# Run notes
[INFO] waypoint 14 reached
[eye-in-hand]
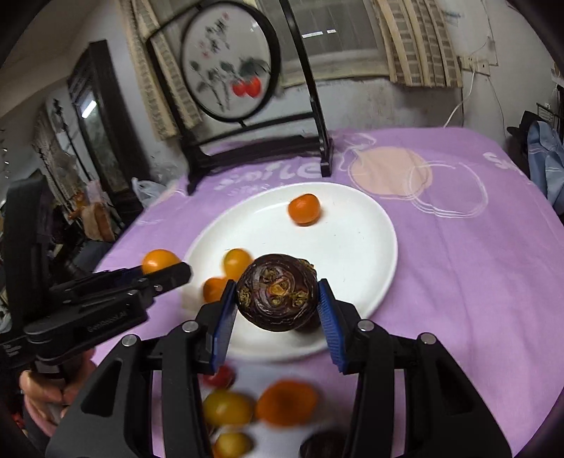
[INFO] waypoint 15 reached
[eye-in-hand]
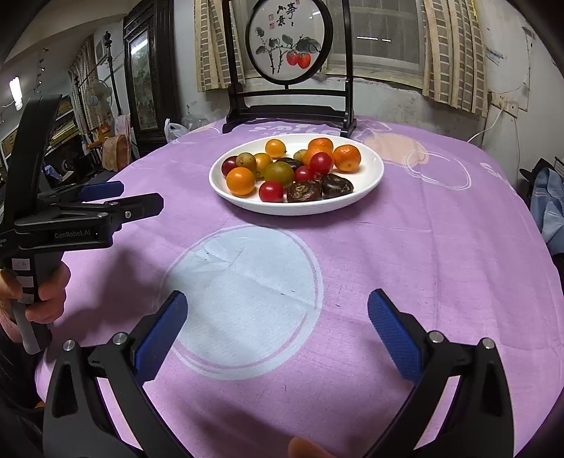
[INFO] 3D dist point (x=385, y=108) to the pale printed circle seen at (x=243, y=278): 1120 mm
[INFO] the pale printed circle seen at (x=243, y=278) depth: 197 mm
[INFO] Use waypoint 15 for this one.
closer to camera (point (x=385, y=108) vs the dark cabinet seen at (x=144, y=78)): point (x=385, y=108)
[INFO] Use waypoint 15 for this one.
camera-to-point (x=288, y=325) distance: 159 mm
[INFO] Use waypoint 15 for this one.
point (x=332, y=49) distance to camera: 806 mm
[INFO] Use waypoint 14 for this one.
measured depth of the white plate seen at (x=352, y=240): 246 mm
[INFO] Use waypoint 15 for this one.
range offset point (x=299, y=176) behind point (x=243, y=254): 56 mm
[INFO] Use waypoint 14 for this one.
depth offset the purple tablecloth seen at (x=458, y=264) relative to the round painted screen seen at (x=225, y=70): -178 mm
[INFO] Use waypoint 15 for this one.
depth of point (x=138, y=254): 227 mm
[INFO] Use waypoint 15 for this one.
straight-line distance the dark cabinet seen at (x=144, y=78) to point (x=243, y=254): 1806 mm
